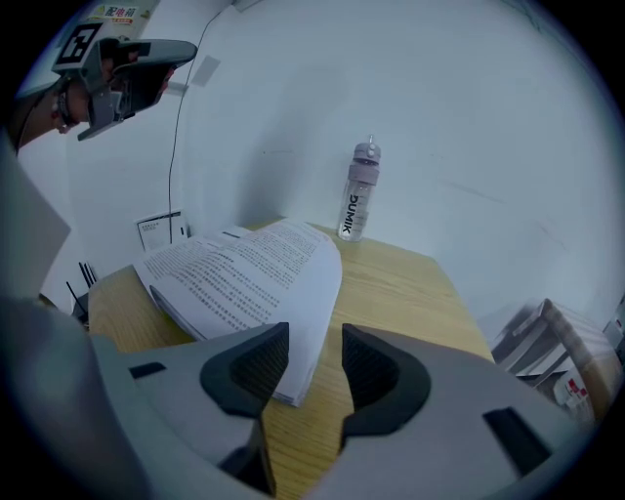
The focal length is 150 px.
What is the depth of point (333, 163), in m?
0.446
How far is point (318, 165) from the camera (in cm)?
46.8
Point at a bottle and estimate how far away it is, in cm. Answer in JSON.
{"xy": [361, 190], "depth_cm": 37.0}
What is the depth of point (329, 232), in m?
0.483
